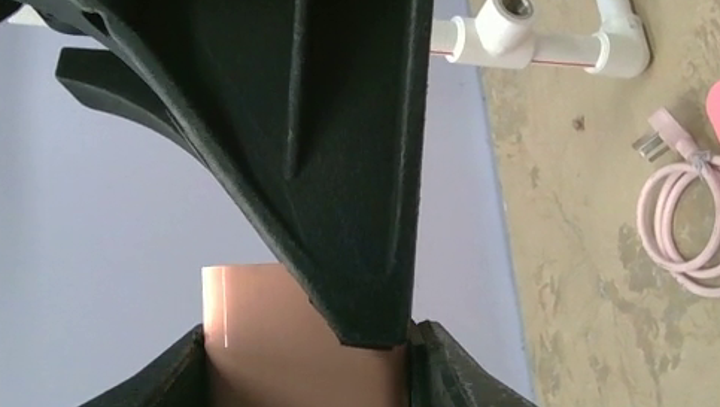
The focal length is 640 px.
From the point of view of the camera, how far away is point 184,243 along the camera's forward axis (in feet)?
2.230

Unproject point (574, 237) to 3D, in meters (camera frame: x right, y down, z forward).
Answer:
(0.207, 0.033, 0.618)

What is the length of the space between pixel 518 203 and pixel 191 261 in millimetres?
363

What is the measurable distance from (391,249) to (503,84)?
2.261 ft

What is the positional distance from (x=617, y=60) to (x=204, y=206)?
17.11 inches

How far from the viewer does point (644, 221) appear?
0.517 metres

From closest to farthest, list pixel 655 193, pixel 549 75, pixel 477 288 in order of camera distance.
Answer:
pixel 655 193 → pixel 549 75 → pixel 477 288

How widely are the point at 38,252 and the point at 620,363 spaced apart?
0.567m

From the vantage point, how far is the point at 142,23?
12.5 cm

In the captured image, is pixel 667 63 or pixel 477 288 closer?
pixel 667 63

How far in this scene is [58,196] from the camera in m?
0.670

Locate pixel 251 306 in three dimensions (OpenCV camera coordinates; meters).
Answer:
(-0.021, 0.020, 0.123)

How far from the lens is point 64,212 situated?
664mm

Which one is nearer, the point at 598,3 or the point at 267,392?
the point at 267,392

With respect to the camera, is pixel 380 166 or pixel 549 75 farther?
pixel 549 75

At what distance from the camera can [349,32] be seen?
0.122 meters

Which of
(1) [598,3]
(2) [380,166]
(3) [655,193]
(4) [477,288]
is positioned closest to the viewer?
(2) [380,166]

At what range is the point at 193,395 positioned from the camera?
0.121 m

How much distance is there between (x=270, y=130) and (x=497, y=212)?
2.278ft

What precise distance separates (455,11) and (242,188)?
842 mm

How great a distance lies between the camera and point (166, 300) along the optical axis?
2.148 ft

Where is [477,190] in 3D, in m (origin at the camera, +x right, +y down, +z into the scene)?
(0.145, -0.016, 0.795)

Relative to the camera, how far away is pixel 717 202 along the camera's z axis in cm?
44.0
